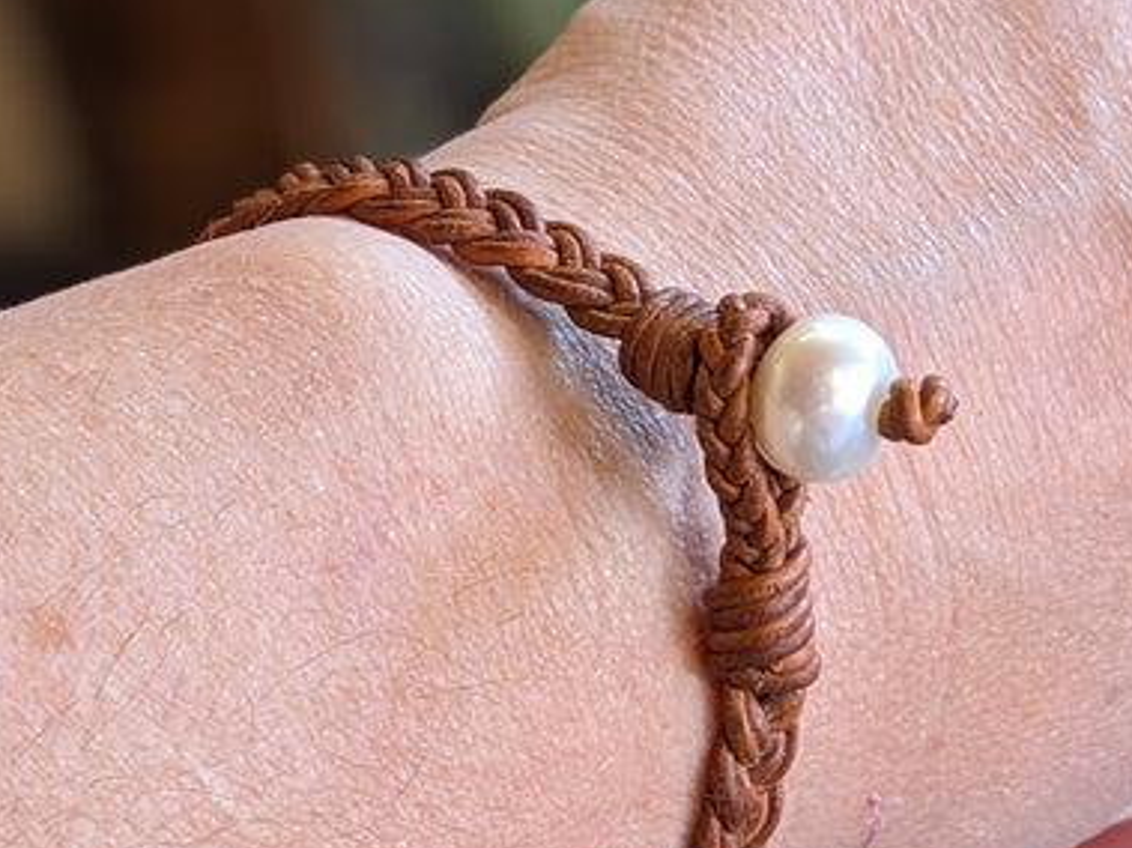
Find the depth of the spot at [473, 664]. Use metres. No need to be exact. Around 0.24 m.
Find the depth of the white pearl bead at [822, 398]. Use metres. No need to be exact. Around 0.23 m.
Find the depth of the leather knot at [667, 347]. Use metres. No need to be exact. Around 0.24 m.
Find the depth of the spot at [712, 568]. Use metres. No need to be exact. Around 0.25 m.
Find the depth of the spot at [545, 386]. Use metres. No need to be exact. Around 0.24 m.
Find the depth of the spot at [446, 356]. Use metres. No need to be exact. Around 0.24 m.
